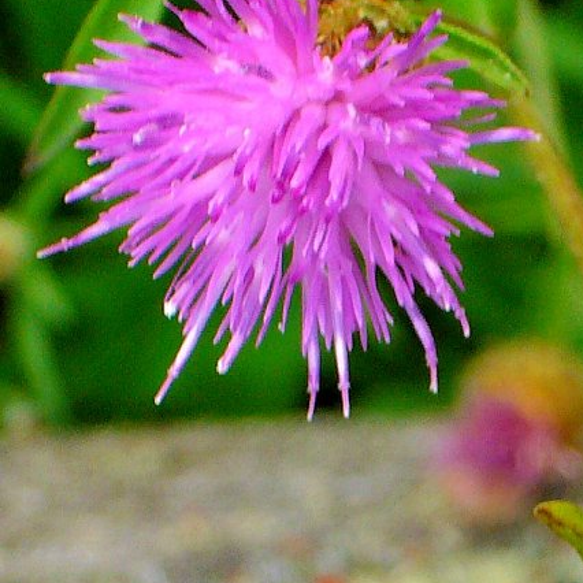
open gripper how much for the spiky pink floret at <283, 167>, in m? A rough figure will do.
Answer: 0.03 m
